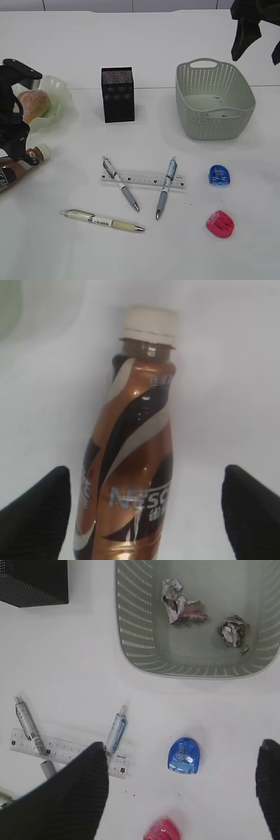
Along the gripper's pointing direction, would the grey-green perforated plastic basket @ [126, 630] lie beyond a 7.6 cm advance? yes
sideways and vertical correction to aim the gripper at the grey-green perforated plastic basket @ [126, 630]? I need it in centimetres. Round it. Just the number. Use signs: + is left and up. 5, 1
